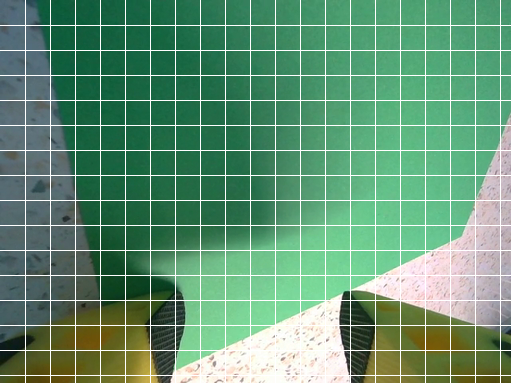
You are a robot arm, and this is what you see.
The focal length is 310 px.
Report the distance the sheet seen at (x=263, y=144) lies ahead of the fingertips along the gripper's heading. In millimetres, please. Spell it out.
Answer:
Sixteen millimetres
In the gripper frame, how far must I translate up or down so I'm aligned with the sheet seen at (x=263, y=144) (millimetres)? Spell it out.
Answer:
Up by forty-five millimetres
